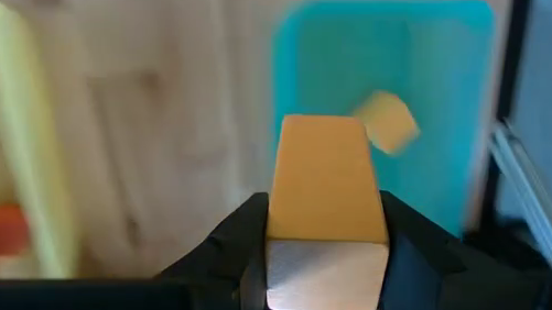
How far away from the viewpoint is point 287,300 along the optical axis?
91mm

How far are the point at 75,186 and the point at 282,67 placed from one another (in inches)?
6.43

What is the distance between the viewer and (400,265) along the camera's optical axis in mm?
77

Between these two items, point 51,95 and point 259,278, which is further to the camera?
point 51,95

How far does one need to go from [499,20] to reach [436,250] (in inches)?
11.35

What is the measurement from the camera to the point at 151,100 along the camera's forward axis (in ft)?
0.781

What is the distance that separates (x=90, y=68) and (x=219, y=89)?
8.0 centimetres

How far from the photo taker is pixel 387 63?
269 mm

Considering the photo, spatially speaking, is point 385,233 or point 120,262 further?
point 120,262

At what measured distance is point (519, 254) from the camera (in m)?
0.312

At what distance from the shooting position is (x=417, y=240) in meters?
0.074

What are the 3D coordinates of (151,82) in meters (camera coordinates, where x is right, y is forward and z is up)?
(-0.081, 0.234, 0.047)

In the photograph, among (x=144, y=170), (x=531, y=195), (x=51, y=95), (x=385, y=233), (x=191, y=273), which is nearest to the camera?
(x=191, y=273)

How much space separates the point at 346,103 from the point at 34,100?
209 millimetres

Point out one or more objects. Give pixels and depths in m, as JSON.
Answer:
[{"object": "orange block", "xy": [324, 178], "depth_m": 0.098}]

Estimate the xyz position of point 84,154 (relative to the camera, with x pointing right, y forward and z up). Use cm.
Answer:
(-12.7, 23.9, 0.0)

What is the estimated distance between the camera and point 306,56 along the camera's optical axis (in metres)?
0.253

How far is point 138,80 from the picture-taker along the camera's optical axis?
232 mm
